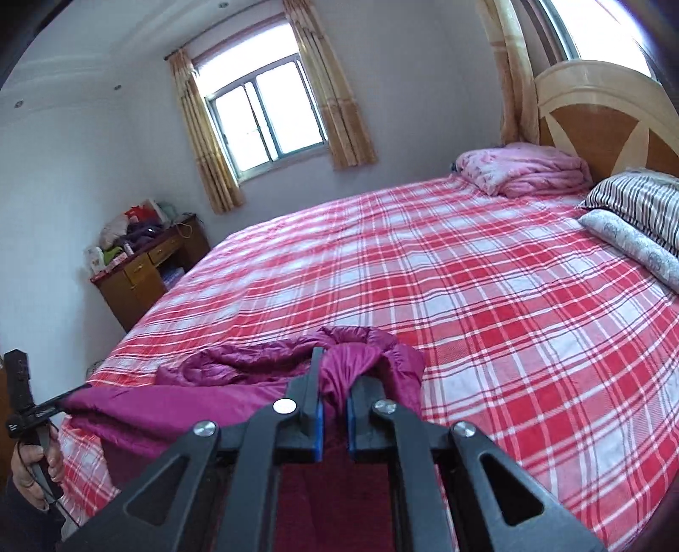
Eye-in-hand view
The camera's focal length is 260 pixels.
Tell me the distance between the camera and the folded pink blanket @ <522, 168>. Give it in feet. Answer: About 2.2 ft.
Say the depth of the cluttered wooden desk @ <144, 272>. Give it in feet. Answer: About 5.6 ft.
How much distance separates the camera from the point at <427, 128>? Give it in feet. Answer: About 5.6 ft.
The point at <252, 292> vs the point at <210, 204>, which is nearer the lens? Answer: The point at <252, 292>.
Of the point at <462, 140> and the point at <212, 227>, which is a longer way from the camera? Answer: The point at <212, 227>.
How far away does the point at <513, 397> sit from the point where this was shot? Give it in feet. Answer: About 0.7 ft.
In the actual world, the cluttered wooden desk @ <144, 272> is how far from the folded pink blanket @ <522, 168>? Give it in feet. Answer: About 7.9 ft.
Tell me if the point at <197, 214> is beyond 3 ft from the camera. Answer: Yes.
